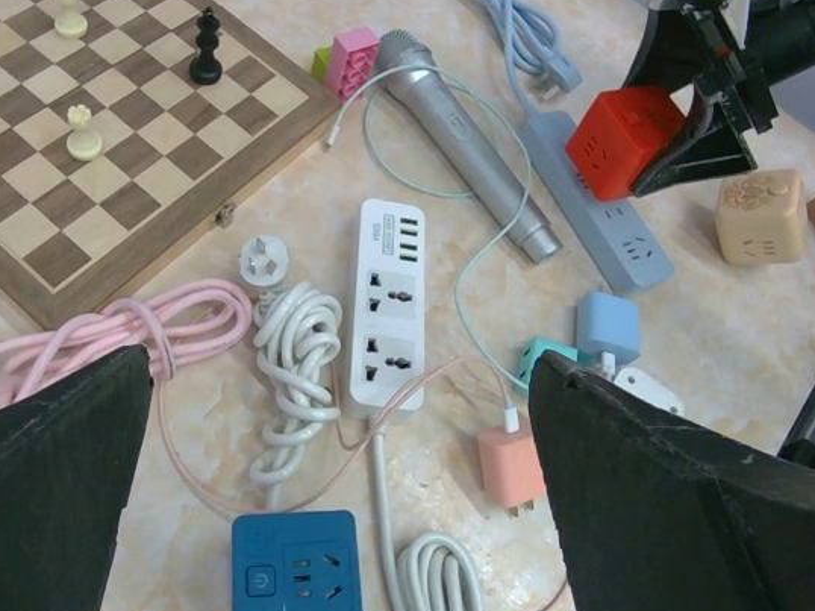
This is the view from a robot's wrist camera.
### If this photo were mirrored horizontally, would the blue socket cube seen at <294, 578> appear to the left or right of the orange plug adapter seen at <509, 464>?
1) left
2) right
2

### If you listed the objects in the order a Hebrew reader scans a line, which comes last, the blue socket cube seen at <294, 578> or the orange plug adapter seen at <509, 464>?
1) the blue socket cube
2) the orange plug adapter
1

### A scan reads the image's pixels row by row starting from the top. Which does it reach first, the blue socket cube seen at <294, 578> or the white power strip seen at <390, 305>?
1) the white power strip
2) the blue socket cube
1

